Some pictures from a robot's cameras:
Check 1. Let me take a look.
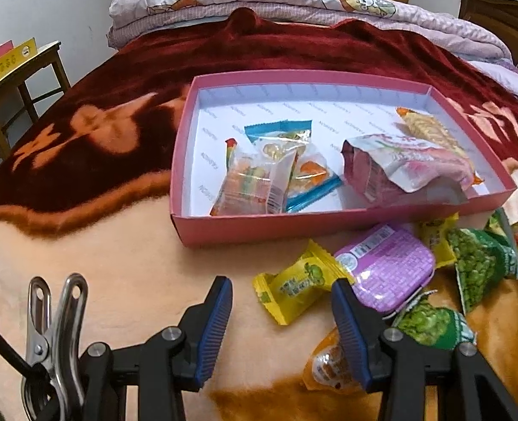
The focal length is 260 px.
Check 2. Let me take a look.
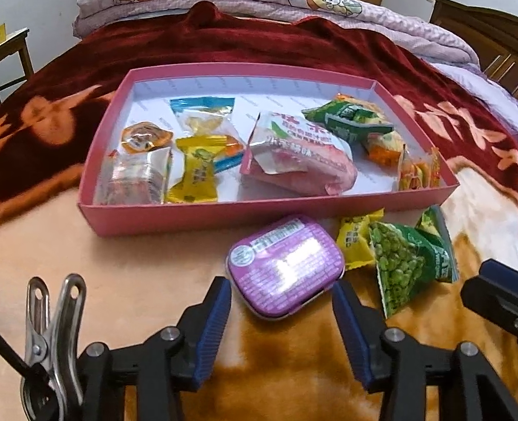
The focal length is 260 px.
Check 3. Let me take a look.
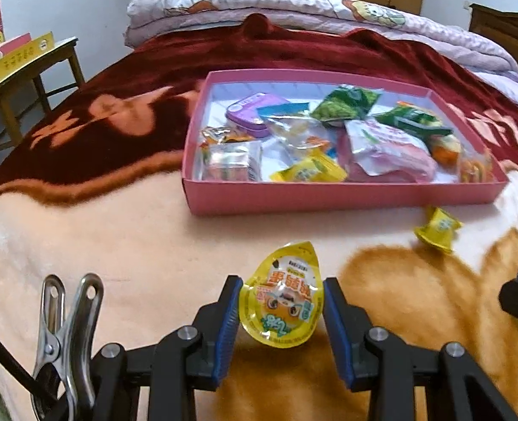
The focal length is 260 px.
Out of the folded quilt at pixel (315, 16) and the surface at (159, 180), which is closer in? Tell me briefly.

Looks like the surface at (159, 180).

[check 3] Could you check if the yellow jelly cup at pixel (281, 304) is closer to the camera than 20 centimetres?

yes

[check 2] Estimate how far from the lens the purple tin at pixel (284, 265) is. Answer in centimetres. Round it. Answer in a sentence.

The purple tin at pixel (284, 265) sits about 13 centimetres away.

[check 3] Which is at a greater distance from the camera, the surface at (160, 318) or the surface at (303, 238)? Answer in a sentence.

The surface at (303, 238) sits farther back.

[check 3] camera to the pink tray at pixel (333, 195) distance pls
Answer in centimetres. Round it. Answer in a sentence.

I'd estimate 16 centimetres.

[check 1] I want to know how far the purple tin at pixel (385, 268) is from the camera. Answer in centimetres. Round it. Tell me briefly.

Looks like 13 centimetres.

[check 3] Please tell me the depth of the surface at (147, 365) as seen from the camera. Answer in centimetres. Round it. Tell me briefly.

7 centimetres.

